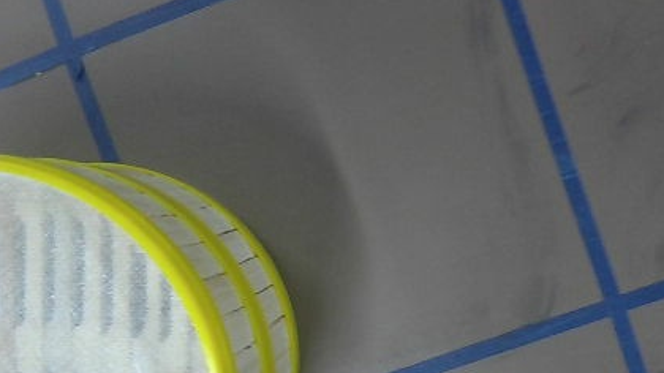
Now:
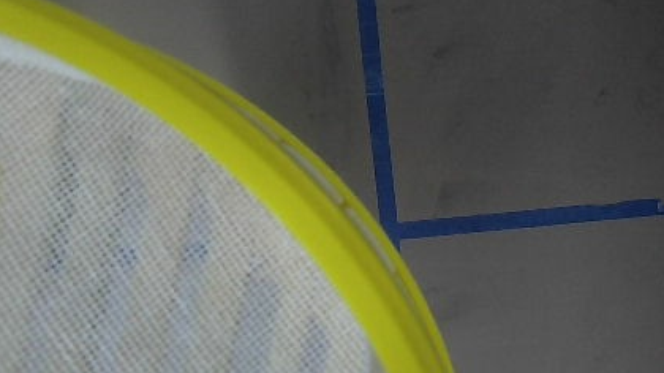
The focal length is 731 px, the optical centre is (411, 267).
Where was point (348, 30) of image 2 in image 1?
[530, 124]
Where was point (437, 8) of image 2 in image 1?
[611, 81]
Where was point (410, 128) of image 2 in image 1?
[611, 200]
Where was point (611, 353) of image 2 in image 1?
out of view
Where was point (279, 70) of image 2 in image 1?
[472, 177]
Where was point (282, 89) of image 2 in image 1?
[479, 194]
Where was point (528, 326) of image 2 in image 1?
out of view
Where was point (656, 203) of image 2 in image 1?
out of view
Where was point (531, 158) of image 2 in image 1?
out of view
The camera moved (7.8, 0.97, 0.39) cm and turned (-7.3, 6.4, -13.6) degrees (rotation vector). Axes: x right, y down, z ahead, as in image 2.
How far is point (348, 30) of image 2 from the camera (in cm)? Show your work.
Same point in image 1: (530, 124)
Lens distortion: small
Without the rotation = (530, 124) rotated by (7.3, -6.4, 13.6) degrees = (492, 51)
Shift in x = 492 - 348 = 144 px
Pixels from centre = 492 - 411 = 81 px
Depth = (focal length × move right - pixels from centre × move ahead) / shift = (731 × 7.8 - 81 × 0.39) / 144 = (5701.8 - 31.59) / 144 = 5670.21 / 144 = 39.4 cm
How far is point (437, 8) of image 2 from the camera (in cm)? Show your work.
Same point in image 1: (611, 81)
Lens distortion: small
Without the rotation = (611, 81) rotated by (7.3, -6.4, 13.6) degrees = (581, 30)
Shift in x = 581 - 437 = 144 px
Pixels from centre = 581 - 411 = 170 px
Depth = (focal length × move right - pixels from centre × move ahead) / shift = (731 × 7.8 - 170 × 0.39) / 144 = (5701.8 - 66.3) / 144 = 5635.5 / 144 = 39.1 cm
